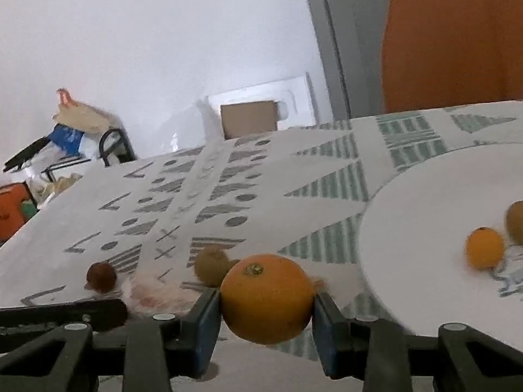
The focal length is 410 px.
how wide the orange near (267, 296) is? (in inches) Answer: 1.1 inches.
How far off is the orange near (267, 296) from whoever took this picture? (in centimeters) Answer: 12.1 centimeters.
